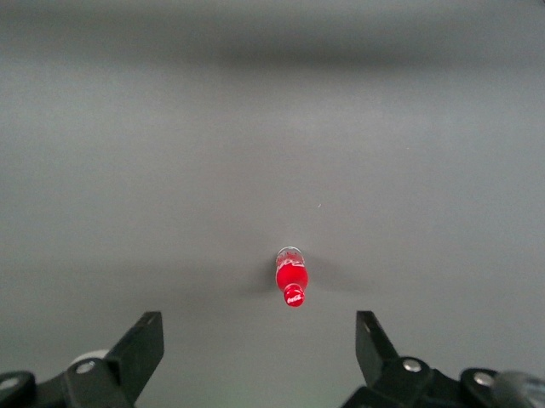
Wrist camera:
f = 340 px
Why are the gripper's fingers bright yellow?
They aren't yellow; the gripper's fingers are black.
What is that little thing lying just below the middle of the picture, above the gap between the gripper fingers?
It's a small red bottle with white markings.
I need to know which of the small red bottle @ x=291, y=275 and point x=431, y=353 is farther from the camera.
Point x=431, y=353
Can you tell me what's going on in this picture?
A tiny red bottle with white markings lies on a plain grey surface, with the black fingers of a gripper reaching in from the bottom corners.
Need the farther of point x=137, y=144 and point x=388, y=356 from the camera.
Point x=137, y=144
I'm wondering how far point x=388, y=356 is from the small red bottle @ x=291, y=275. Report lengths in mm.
About 453 millimeters
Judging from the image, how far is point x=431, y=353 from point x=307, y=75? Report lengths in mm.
About 597 millimeters
